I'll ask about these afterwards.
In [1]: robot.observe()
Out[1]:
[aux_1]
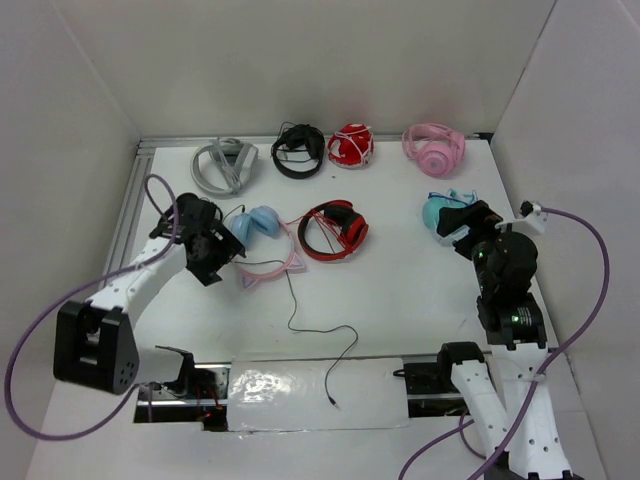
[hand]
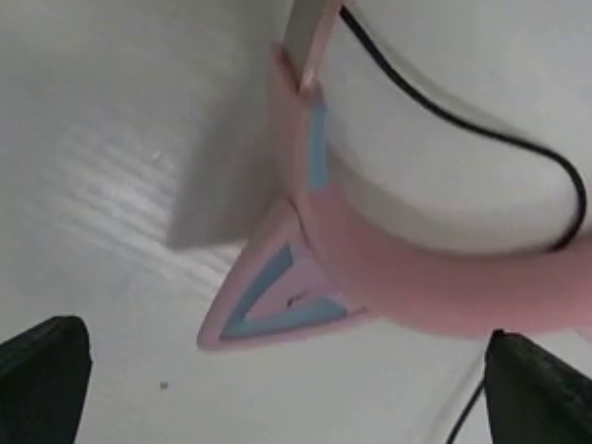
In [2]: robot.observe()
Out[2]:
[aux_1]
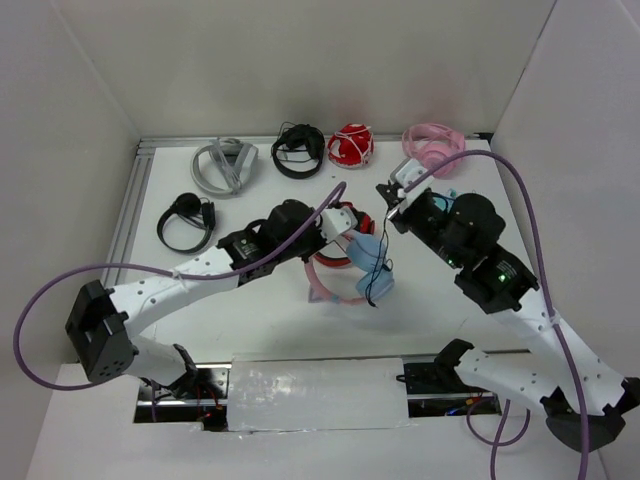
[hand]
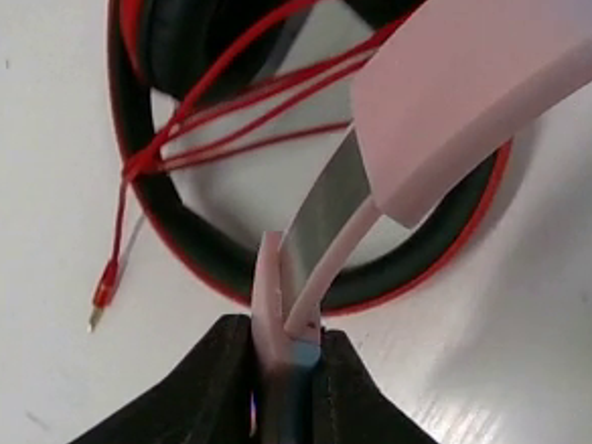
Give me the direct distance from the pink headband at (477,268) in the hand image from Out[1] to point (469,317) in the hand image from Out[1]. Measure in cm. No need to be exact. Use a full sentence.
Going straight from the pink headband at (477,268) in the hand image from Out[1] to point (469,317) in the hand image from Out[1] covers 2 cm.

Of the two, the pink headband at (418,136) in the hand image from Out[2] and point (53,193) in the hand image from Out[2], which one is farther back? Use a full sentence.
For the pink headband at (418,136) in the hand image from Out[2] versus point (53,193) in the hand image from Out[2], the deeper object is point (53,193) in the hand image from Out[2].

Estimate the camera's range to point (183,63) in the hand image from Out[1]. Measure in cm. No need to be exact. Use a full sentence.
In camera coordinates, point (183,63) in the hand image from Out[1] has a depth of 19 cm.

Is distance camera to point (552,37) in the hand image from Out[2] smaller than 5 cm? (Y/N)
N

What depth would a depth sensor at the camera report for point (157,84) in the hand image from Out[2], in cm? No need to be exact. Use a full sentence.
As far as I can tell, point (157,84) in the hand image from Out[2] is 32 cm from the camera.

